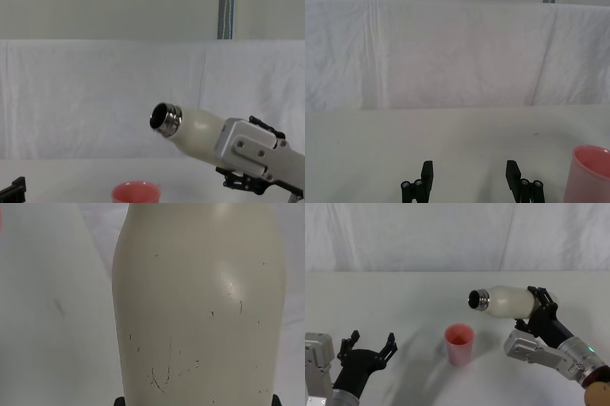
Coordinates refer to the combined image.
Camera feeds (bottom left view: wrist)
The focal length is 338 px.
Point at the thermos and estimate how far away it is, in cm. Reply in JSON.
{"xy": [198, 309], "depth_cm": 11.1}
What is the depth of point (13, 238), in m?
0.321
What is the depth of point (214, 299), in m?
0.110
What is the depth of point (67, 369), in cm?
30.9
